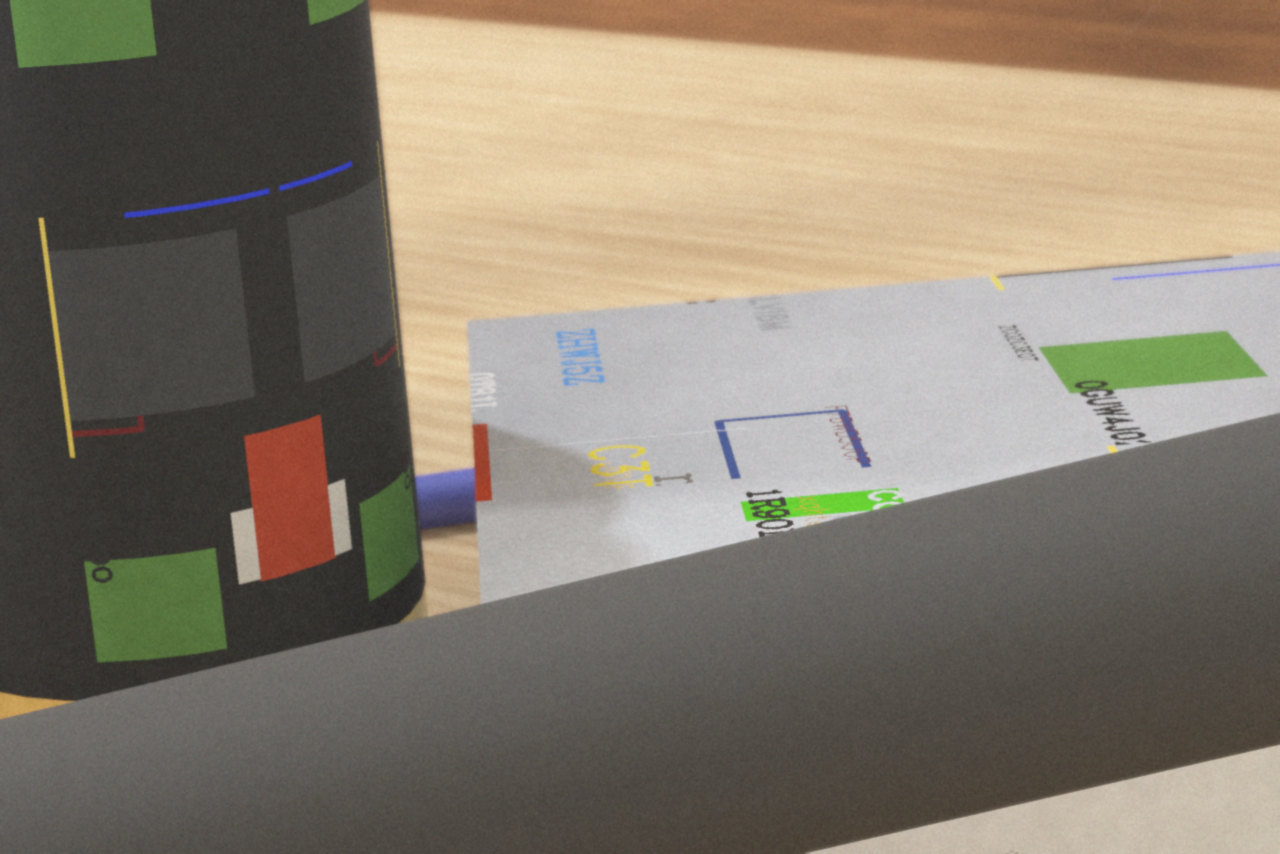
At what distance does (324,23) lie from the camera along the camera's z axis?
1.033 feet

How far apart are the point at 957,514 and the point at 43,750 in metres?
0.064

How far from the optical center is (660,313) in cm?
38.1

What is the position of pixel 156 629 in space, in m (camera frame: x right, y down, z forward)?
(-0.050, 0.021, 0.319)

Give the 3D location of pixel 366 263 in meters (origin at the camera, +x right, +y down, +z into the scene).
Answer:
(-0.029, -0.017, 0.326)

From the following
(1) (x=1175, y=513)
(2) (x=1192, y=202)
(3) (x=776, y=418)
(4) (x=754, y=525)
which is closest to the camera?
(1) (x=1175, y=513)

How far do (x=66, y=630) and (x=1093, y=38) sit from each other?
386 millimetres

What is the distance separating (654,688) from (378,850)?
21 millimetres

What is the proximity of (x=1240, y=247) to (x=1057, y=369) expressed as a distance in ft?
0.595

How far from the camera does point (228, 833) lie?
206 mm

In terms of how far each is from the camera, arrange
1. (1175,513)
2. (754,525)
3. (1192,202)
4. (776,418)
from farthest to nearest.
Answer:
(1192,202) → (776,418) → (754,525) → (1175,513)

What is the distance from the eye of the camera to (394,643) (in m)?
0.211

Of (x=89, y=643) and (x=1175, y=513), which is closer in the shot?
(x=1175, y=513)

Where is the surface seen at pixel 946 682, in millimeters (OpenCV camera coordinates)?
(20, 17, 201)

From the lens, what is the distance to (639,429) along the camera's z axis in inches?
13.27

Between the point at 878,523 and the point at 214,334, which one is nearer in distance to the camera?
the point at 878,523

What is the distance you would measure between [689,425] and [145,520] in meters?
0.060

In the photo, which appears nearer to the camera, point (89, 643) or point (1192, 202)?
point (89, 643)

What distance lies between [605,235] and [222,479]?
24.7 centimetres

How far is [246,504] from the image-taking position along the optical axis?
0.318 m

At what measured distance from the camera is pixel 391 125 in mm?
662

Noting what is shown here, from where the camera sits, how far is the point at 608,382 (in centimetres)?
35.5

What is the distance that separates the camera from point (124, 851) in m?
0.207
